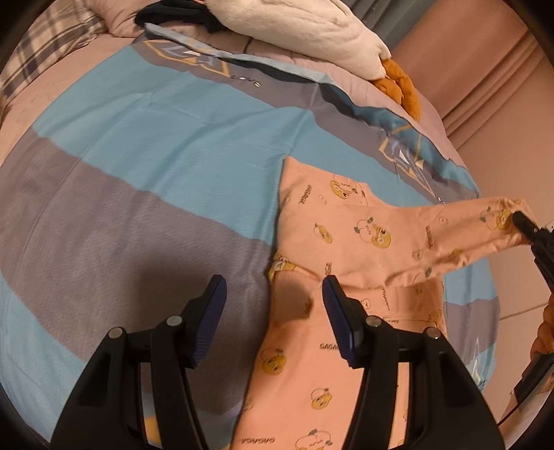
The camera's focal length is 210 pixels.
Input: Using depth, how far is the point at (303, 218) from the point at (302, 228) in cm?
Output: The distance from the point at (303, 218) to the point at (302, 228) is 1.3 cm.
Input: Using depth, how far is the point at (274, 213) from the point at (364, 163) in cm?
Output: The distance from the point at (274, 213) to the point at (364, 163) is 23.1 cm.
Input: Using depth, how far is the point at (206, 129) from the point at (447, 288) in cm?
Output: The distance from the point at (206, 129) to the point at (447, 288) is 50.7 cm.
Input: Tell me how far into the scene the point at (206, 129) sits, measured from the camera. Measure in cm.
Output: The point at (206, 129) appears at a camera distance of 24.1 cm.
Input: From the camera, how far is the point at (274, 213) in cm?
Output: Measured from the camera, the point at (274, 213) is 22.5 cm away.
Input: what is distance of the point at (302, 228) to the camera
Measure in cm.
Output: In this image, the depth of the point at (302, 228) is roughly 21.1 cm.
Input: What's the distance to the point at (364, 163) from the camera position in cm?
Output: The point at (364, 163) appears at a camera distance of 35.6 cm.
